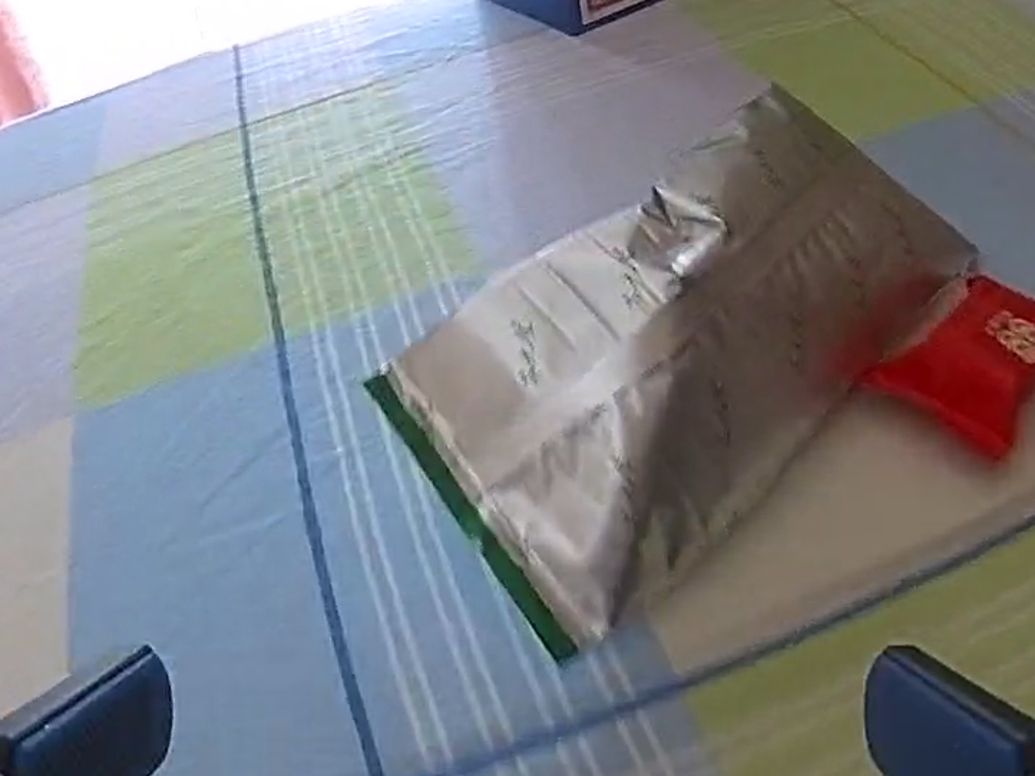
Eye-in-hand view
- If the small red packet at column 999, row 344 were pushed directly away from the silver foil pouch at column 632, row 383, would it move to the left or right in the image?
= right
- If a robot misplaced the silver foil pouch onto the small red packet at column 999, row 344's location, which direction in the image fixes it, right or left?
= left
